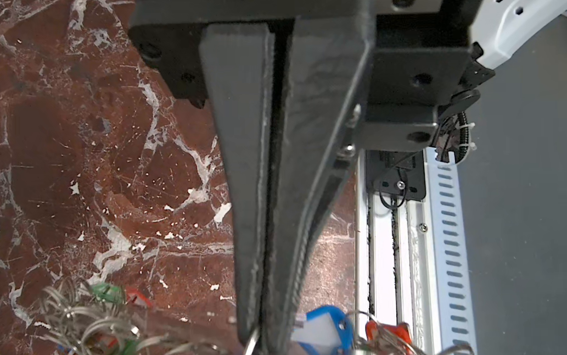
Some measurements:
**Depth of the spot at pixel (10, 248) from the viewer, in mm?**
332 mm

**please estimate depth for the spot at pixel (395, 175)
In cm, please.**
46.1 cm

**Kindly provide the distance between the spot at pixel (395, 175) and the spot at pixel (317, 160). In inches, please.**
15.2 in

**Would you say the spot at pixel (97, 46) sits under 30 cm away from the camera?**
no

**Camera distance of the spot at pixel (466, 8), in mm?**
107 mm

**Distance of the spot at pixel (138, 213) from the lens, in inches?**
14.8 in

